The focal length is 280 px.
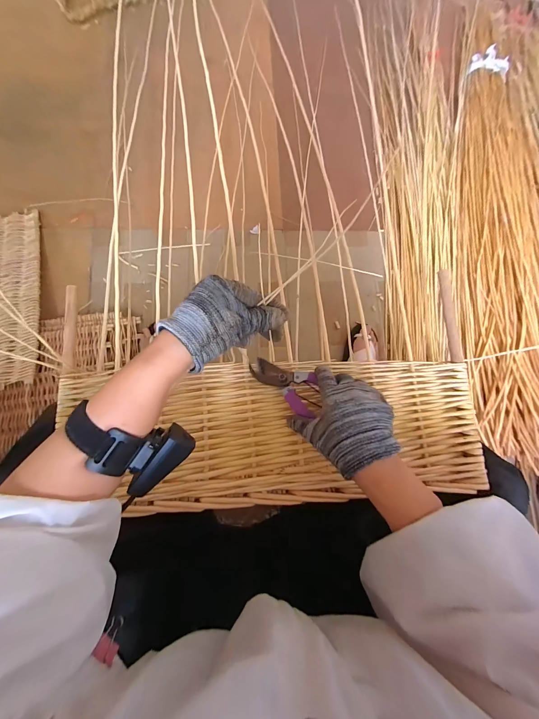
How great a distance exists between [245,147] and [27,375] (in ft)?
2.817

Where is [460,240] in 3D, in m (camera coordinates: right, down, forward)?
(0.593, -0.370, 0.865)

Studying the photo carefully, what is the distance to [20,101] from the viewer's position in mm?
891

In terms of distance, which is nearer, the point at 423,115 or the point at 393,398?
the point at 393,398

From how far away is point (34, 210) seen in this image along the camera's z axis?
2.710 ft

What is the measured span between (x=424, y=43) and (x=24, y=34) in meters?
1.321

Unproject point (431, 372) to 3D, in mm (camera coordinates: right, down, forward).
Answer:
(235, 19, 403)

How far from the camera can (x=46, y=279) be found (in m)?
0.773

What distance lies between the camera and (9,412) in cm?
66.4

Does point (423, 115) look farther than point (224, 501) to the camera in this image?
Yes

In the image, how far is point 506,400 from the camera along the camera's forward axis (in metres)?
0.735

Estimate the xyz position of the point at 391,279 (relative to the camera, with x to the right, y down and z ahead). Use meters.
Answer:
(0.383, -0.251, 0.876)

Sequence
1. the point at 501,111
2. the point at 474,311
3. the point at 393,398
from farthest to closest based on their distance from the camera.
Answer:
the point at 501,111 → the point at 474,311 → the point at 393,398

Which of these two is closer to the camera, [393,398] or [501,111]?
[393,398]

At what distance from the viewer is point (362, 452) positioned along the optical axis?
0.917ft

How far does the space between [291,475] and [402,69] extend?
134.5cm

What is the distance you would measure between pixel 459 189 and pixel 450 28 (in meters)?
0.619

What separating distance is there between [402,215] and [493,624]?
38.81 inches

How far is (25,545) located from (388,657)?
0.293 m

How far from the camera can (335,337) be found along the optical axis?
85.7 cm

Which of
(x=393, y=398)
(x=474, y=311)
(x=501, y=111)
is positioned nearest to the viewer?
(x=393, y=398)

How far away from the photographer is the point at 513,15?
98.7cm

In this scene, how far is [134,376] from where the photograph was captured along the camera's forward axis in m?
0.225
